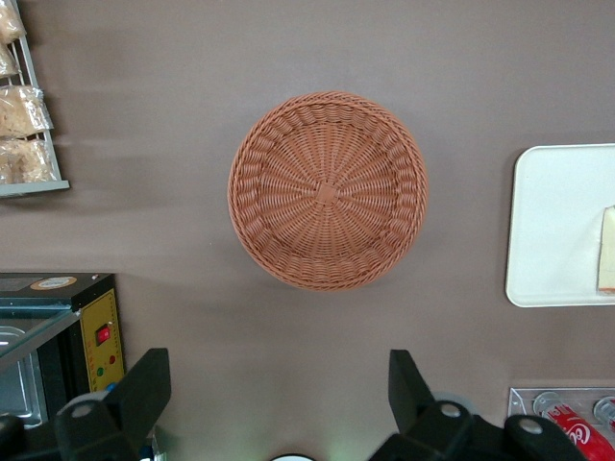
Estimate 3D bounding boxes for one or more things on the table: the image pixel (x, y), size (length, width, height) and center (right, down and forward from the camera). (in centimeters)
- round wicker basket: [327, 190], [28.4, 27.9, 5.8], [2.9, -5.5, 57.2] cm

